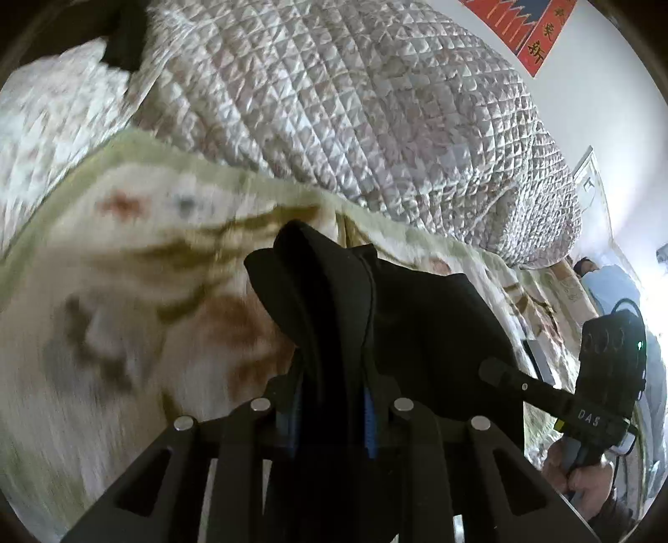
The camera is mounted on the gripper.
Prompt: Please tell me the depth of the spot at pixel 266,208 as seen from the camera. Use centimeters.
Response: 32.9 cm

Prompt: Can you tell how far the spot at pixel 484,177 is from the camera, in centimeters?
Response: 46.5 cm

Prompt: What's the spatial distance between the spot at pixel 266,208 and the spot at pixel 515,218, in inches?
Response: 25.9 in

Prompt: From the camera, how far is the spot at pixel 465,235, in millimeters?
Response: 620 mm

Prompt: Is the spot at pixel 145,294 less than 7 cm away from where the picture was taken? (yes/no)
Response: No

